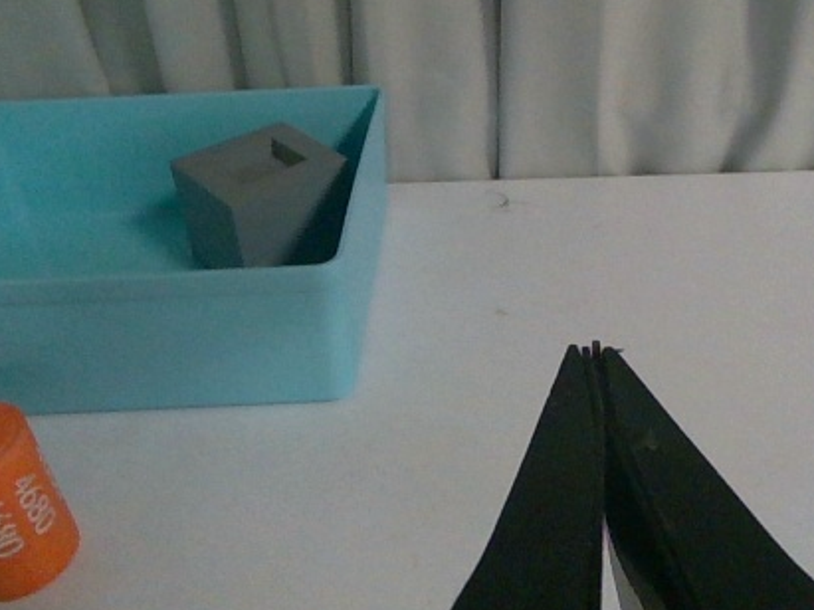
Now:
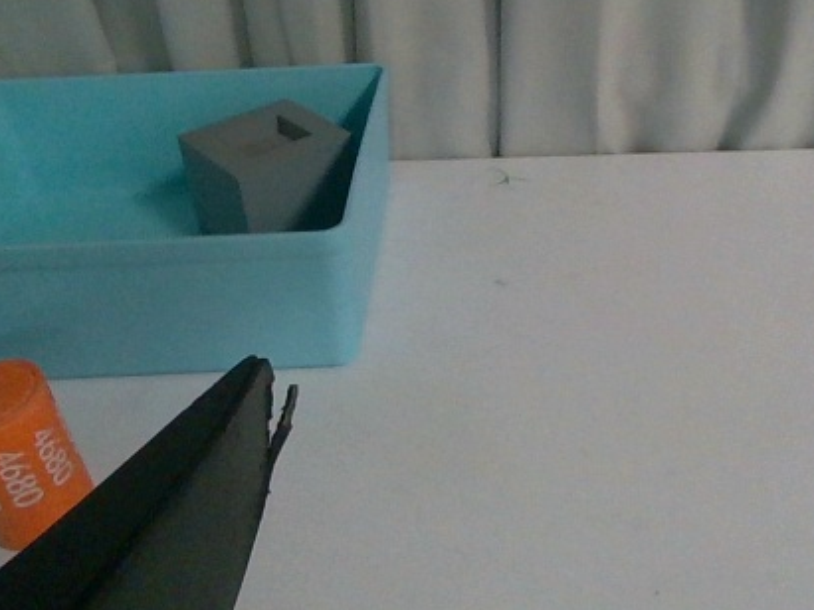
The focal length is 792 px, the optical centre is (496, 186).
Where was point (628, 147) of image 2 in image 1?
[630, 169]
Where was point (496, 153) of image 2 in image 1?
[495, 175]
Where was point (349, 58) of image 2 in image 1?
[345, 78]
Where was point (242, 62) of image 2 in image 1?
[236, 82]
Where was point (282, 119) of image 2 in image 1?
[276, 143]
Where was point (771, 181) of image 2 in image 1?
[776, 203]
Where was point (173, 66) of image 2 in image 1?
[166, 87]
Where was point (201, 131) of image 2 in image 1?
[193, 156]
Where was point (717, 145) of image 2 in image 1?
[721, 167]
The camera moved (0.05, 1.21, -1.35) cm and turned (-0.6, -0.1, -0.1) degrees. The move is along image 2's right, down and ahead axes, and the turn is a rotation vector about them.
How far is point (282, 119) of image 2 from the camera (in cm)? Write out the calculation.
In image 1: (276, 143)
Lens distortion: small
Corrected for the turn = (276, 143) rotated by (0.6, 0.1, 0.1) degrees = (277, 134)
Disparity in y = 134 − 119 = 15 px
Pixels from centre = 134 − 186 = -52 px
Depth = (focal length × move down − pixels from centre × move ahead) ÷ disparity = (792 × 1.21 − (-52) × (-1.35)) ÷ 15 = (958.32 − 70.2) ÷ 15 = 888.12 ÷ 15 = 59.2 cm
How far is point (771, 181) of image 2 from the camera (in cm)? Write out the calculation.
In image 1: (776, 203)
Lens distortion: small
Corrected for the turn = (776, 203) rotated by (0.6, 0.1, 0.1) degrees = (777, 195)
Disparity in y = 195 − 181 = 14 px
Pixels from centre = 195 − 186 = 9 px
Depth = (focal length × move down − pixels from centre × move ahead) ÷ disparity = (792 × 1.21 − 9 × (-1.35)) ÷ 14 = (958.32 − (-12.15)) ÷ 14 = 970.47 ÷ 14 = 69.3 cm
